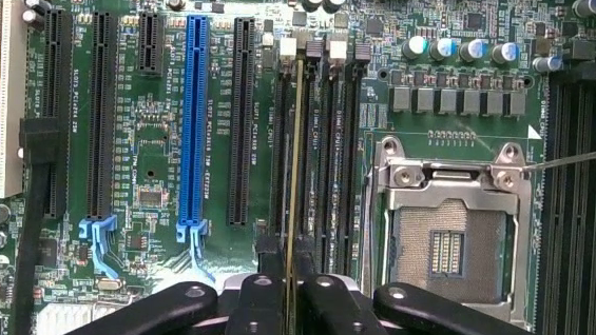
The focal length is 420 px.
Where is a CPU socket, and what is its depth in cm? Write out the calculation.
Location: (447, 237)
Edges: (381, 229), (528, 233)
Span in pixels = √((528 − 381)² + (233 − 229)²) = 147 px
True span ≈ 6.9 cm
Depth = focal length × true span / span in pixels = 420 × 6.9 / 147 = 19.7 cm
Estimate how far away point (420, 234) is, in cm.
18.6
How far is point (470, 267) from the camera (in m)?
0.187
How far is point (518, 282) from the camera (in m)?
0.188
